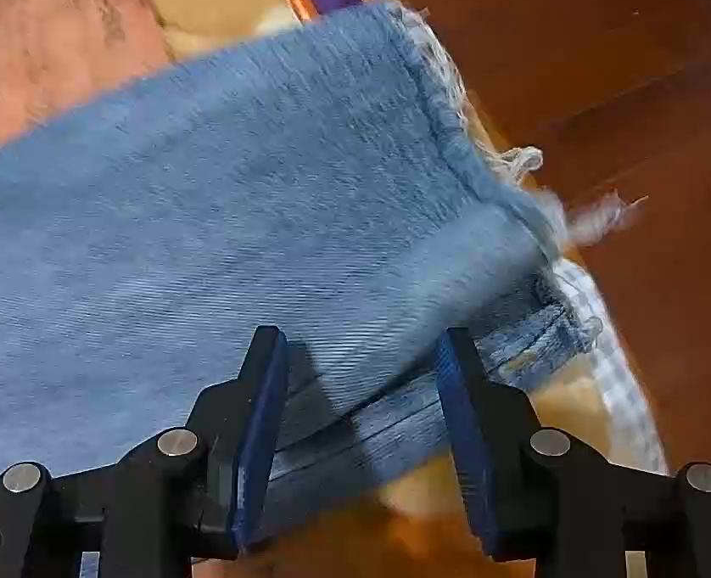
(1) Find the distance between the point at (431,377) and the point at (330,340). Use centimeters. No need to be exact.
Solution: 3 centimeters
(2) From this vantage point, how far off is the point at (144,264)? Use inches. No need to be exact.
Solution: 6 inches
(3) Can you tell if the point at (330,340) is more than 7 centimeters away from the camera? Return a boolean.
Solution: true
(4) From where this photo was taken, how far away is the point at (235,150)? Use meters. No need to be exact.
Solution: 0.16 meters
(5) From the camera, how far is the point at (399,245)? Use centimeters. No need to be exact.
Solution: 15 centimeters
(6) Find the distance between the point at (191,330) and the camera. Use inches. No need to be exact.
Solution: 6 inches
